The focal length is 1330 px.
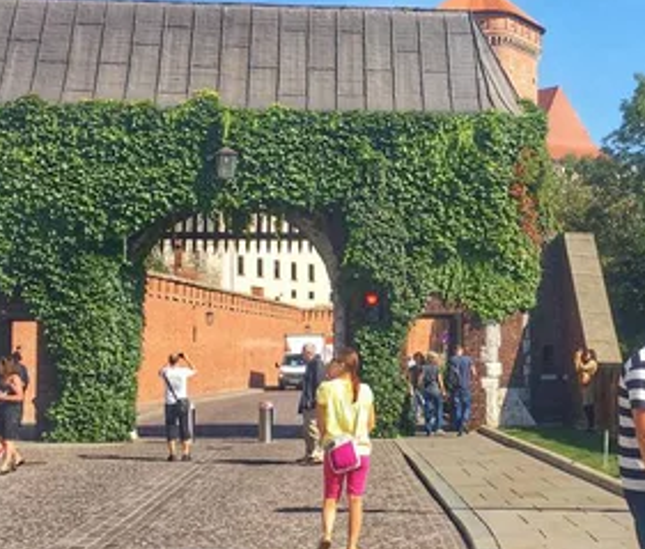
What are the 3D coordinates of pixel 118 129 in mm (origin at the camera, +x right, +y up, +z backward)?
(-3637, 2589, -24164)

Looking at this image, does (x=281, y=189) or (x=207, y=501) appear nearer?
(x=207, y=501)

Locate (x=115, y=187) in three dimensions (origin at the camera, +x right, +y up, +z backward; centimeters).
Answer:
(-367, 156, -2409)

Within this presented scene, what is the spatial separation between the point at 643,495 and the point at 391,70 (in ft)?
71.1

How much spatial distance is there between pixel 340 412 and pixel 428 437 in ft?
46.7

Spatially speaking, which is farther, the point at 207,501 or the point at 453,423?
the point at 453,423

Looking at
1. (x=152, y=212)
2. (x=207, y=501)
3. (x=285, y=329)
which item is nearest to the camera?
(x=207, y=501)

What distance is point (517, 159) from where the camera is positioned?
24.7 meters

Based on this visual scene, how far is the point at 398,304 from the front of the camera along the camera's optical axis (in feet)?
79.3

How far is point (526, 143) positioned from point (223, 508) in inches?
521

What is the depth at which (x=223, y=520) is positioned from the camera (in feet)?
41.2

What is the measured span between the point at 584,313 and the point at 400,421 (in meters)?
4.36

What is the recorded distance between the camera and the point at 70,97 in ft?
84.7

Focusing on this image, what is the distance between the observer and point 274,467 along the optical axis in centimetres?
1852

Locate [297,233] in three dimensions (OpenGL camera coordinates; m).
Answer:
(-0.49, 0.82, -26.51)

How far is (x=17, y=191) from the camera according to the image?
24.2 meters

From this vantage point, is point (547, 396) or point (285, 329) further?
point (285, 329)

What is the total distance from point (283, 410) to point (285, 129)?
1368 centimetres

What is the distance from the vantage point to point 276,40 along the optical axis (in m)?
27.1

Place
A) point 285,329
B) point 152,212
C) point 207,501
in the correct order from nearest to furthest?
point 207,501 → point 152,212 → point 285,329

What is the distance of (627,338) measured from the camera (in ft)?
147

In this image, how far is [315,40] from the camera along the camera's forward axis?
27.1 metres

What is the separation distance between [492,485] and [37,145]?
12.7 m
